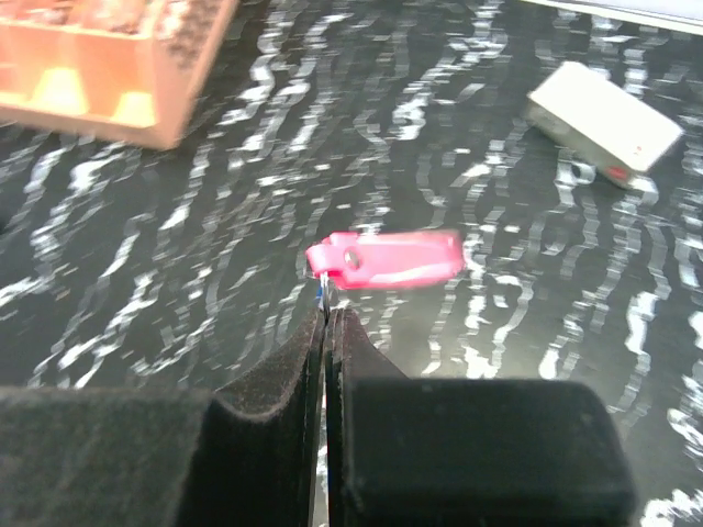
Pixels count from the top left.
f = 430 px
<question>Suppose the white rectangular box at (618, 134) gets bumped leftward in the photo. Does that move it toward the centre?</question>
<answer>yes</answer>
<question>Suppose the picture is shown in a mirror. Does the white rectangular box at (618, 134) then appear on the right?</question>
<answer>no</answer>
